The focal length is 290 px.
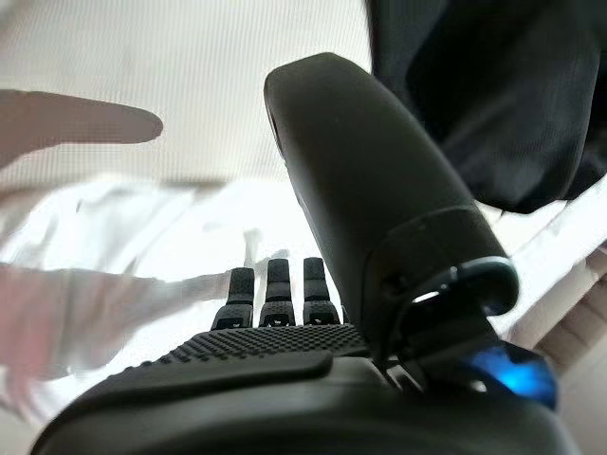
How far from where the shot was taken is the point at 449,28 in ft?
0.692
